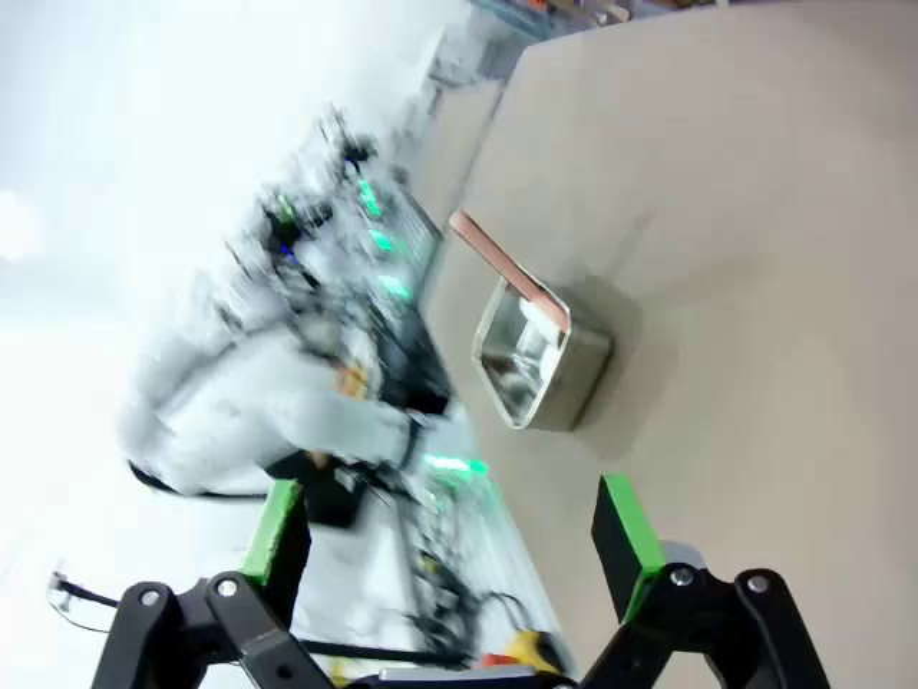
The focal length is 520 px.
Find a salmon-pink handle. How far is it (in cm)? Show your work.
Position in the image: (466, 228)
Endpoints: (452, 214), (568, 329)
Size in pixels = sqrt((568 - 452)^2 + (329 - 214)^2) = 163 px
Physical size: about 14.6 cm
Depth = focal length * physical size / size in pixels = 520 * 14.6 / 163 = 46.6 cm
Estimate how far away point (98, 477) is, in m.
2.372
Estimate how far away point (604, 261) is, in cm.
51.5
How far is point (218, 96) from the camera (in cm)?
380.2
